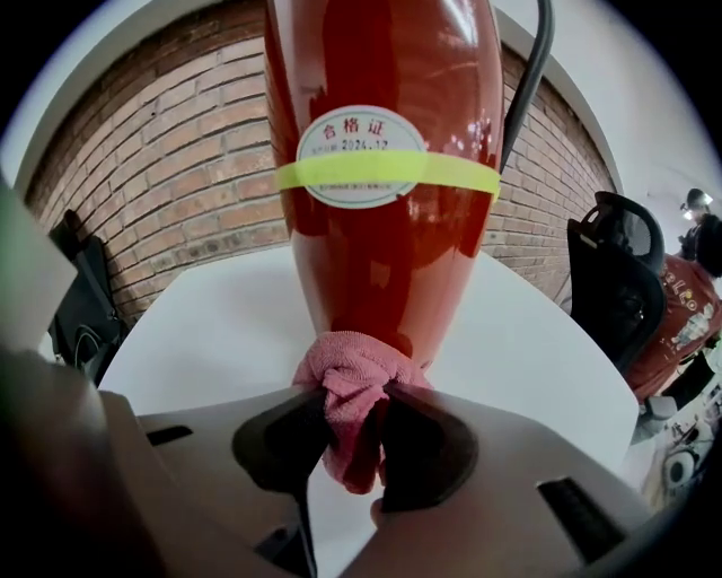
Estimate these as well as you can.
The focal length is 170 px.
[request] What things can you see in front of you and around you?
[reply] I can see a cloth in my gripper, a large glossy red object with a sticker and a band, a white table, a brick wall, a black office chair and a person in a red shirt.
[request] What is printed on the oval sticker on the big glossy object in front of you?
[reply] It has Chinese characters reading 合格证 and the date 2024.12.
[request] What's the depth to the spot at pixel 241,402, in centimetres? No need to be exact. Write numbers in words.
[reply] six centimetres
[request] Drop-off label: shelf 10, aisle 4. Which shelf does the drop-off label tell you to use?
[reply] The label says to use shelf 10.
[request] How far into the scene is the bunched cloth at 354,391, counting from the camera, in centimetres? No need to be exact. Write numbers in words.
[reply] eight centimetres
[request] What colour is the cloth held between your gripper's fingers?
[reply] Pink
